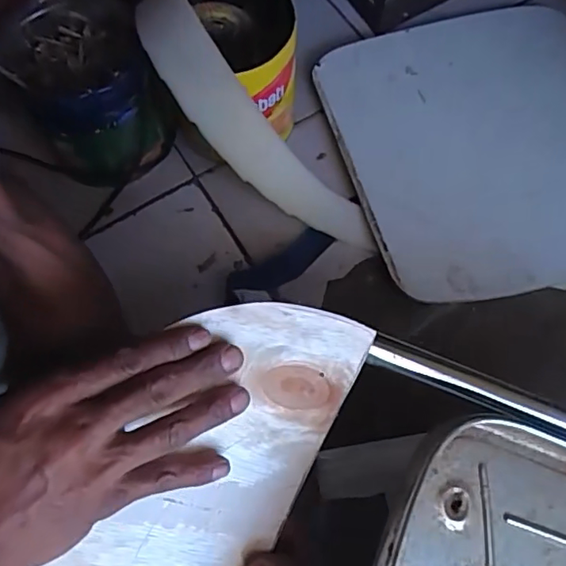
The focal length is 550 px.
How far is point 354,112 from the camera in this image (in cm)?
69.2

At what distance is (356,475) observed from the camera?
0.56 m

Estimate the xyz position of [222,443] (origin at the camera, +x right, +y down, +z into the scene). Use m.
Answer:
(-0.038, 0.101, 0.343)

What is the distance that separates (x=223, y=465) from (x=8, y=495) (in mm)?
121

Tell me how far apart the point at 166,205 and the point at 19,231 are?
1.030ft

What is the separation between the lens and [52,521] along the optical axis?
0.27m

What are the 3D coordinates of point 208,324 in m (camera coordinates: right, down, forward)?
(-0.045, 0.025, 0.326)

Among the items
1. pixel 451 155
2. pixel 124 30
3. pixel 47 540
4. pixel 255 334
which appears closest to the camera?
pixel 47 540

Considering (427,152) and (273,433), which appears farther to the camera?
(427,152)

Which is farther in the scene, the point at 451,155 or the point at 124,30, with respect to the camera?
the point at 451,155

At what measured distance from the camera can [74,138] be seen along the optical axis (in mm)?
567

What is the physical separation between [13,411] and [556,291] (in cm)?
56.4

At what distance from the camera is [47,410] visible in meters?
0.27

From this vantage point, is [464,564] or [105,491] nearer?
[105,491]

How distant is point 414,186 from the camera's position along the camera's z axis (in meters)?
0.68

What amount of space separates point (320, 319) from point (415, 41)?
1.710 feet

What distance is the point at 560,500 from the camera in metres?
0.37

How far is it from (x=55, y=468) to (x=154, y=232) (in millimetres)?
408

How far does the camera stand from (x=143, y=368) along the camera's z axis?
0.30 m

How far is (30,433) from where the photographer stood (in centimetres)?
26.5

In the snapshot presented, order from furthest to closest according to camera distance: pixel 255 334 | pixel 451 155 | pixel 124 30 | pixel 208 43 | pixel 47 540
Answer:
pixel 451 155, pixel 124 30, pixel 208 43, pixel 255 334, pixel 47 540

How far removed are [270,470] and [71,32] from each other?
19.80 inches

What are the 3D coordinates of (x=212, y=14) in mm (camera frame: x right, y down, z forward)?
(-74, -282, 572)
